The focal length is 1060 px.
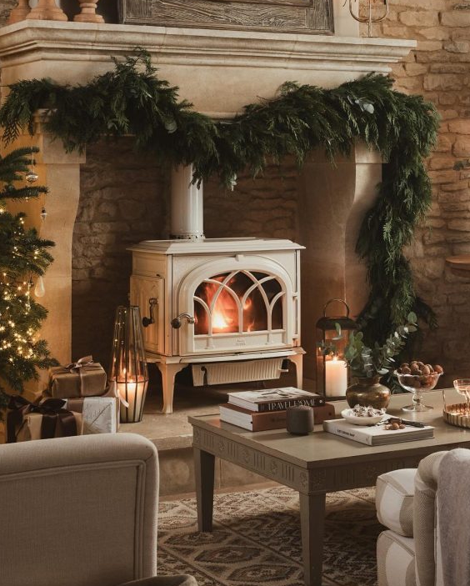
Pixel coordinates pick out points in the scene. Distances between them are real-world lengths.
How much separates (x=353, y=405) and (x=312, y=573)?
73 centimetres

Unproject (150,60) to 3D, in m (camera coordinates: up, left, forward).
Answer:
(1.11, 0.40, 5.06)

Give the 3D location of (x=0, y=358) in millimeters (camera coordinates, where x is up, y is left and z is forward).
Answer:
(-278, 1004, 4577)

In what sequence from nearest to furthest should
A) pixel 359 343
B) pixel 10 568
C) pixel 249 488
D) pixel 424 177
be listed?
pixel 10 568 → pixel 359 343 → pixel 249 488 → pixel 424 177

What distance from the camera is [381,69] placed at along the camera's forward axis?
18.6 feet

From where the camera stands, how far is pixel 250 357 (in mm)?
5221

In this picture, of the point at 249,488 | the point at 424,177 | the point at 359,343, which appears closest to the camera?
the point at 359,343

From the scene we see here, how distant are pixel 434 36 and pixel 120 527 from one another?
4.60 meters

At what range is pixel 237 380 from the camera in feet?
17.3

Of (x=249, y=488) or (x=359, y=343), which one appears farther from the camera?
(x=249, y=488)

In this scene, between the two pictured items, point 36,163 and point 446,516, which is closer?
point 446,516

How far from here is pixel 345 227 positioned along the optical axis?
19.0ft

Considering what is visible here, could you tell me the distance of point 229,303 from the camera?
5.24 metres

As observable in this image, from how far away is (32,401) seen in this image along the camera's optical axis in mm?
5070

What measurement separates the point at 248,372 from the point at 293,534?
136 centimetres

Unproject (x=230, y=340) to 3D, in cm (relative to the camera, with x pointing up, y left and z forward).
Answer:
(-23, 2, 516)

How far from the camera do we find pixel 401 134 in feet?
18.3

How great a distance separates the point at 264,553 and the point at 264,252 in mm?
1821

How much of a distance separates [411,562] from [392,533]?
0.16 metres

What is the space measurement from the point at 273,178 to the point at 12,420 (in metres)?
2.73

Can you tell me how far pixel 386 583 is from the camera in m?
2.98

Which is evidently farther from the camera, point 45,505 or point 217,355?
point 217,355

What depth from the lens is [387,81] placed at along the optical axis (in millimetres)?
5562
